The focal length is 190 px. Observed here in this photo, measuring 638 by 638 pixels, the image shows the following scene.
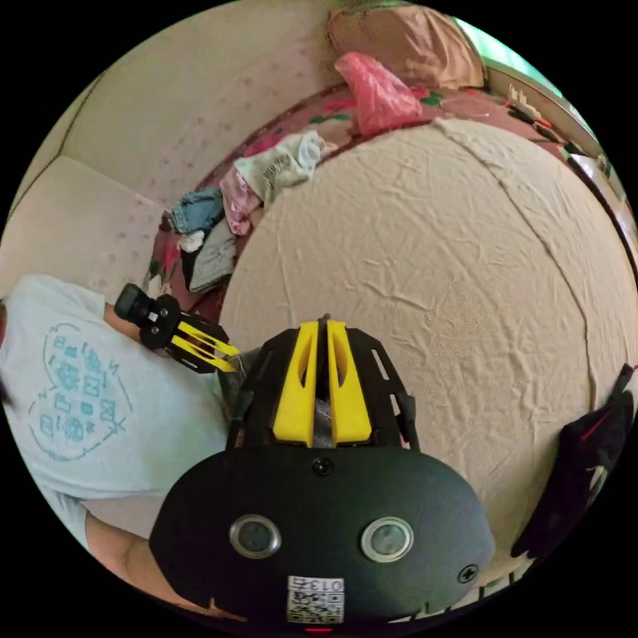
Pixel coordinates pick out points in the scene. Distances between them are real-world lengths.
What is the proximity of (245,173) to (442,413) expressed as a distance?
0.804 meters

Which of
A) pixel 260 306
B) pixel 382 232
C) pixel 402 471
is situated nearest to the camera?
pixel 402 471

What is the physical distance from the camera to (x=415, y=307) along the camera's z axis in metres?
0.243

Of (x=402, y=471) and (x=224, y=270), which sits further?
(x=224, y=270)

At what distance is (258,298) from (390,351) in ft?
0.943

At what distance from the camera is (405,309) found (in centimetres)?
24.8

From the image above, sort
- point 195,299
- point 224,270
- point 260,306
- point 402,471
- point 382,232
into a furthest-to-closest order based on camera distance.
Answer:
point 195,299, point 224,270, point 260,306, point 382,232, point 402,471

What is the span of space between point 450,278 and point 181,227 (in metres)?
0.857

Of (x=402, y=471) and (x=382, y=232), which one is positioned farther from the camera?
(x=382, y=232)

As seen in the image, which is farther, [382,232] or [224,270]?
[224,270]

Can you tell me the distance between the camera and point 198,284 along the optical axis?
56.4 cm

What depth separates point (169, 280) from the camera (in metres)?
1.044

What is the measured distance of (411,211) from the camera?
0.866ft

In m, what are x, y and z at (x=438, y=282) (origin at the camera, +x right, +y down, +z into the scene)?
(0.168, -0.061, 0.231)

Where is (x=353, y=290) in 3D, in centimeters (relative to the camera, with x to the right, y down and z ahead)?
(5.2, -5.6, 29.1)

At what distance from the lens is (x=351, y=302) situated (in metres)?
0.289

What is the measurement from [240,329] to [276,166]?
478 millimetres

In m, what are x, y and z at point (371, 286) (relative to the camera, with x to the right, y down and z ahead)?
(0.079, -0.059, 0.278)

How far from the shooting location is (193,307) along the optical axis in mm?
728

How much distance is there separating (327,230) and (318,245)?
0.036 meters

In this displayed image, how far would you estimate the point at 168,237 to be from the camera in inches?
55.49

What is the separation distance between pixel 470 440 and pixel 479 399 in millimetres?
58

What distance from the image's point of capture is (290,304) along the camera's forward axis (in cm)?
34.5
